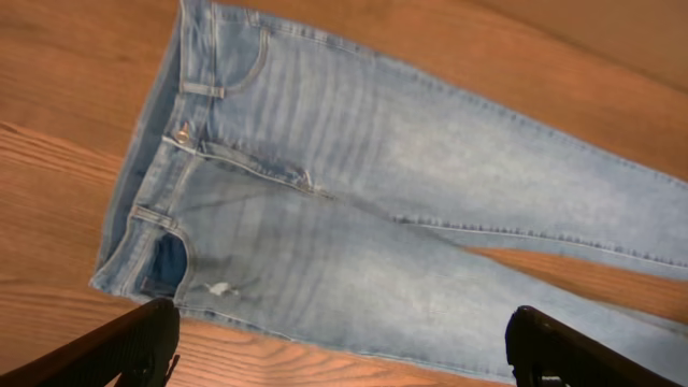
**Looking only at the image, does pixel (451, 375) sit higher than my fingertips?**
no

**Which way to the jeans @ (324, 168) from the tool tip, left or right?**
left

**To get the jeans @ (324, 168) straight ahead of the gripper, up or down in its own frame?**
down

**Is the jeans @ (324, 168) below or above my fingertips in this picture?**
above

